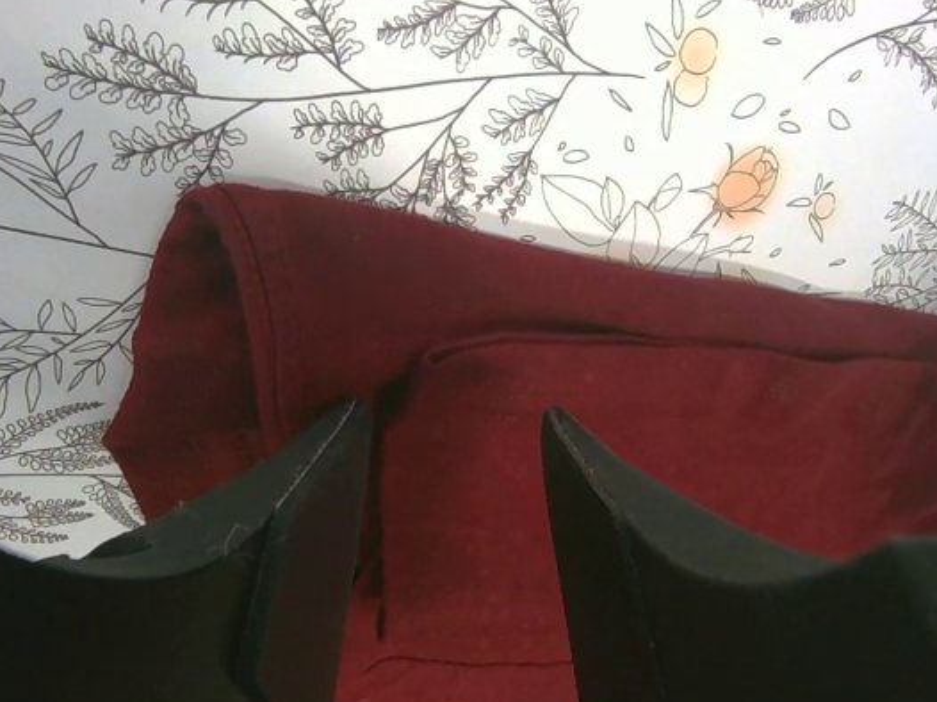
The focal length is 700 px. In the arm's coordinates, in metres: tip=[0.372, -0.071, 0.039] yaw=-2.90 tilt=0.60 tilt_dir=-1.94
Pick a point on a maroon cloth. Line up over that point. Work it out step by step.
Maroon cloth: at (816, 421)
Where the gripper would land: (438, 403)
Error right in the image: about 0.118 m
Error up in the image: about -0.029 m
Image right, in the arm's axes = (cos(yaw), sin(yaw)) = (cos(-2.90), sin(-2.90)) = (-0.971, -0.239)
Image up, in the arm's axes = (-sin(yaw), cos(yaw)) = (0.239, -0.971)
Move = error right * image right + error up * image up = 0.118 * (-0.971, -0.239) + (-0.029) * (0.239, -0.971) = (-0.122, 0.000) m
Target = tip + move = (0.372, -0.071) + (-0.122, 0.000) = (0.250, -0.071) m
Length of the move = sqrt((-0.122)^2 + 0.000^2) = 0.122 m
Lined up before the move (within 0.02 m)? 0.122 >= 0.02, so no
